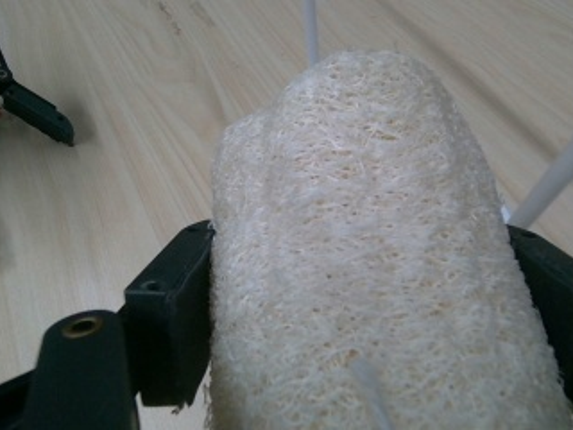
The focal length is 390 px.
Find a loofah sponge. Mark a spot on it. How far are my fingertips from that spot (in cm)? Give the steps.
Where the fingertips would meet: pixel (347, 237), depth ≈ 11.2 cm
Loofah sponge: pixel (378, 330), depth ≈ 5.9 cm
Ahead = object depth − fingertip depth = 5.9 − 11.2 = -5.3 cm
Right of the fingertips ≈ 0.1 cm
Down from the fingertips ≈ 1.1 cm
Total distance = √(ahead² + right² + down²) = √((-5.3)² + 0.1² + 1.1²) = 5.4 cm
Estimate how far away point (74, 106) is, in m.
0.278
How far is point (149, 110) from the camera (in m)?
0.270
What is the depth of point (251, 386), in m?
0.060
